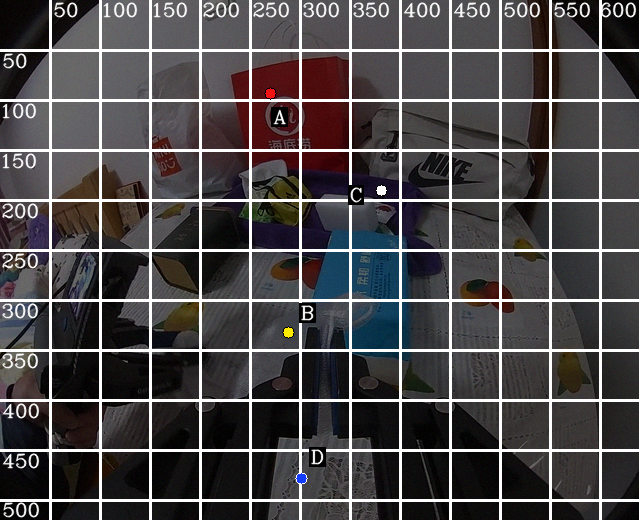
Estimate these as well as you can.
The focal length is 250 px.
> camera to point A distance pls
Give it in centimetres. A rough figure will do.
About 38 cm
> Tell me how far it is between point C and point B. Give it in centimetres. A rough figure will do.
About 39 cm
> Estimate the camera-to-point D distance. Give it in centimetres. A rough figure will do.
About 15 cm
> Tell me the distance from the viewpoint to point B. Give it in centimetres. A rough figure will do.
About 14 cm
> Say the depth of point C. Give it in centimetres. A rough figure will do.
About 45 cm
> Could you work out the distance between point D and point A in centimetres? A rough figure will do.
About 58 cm
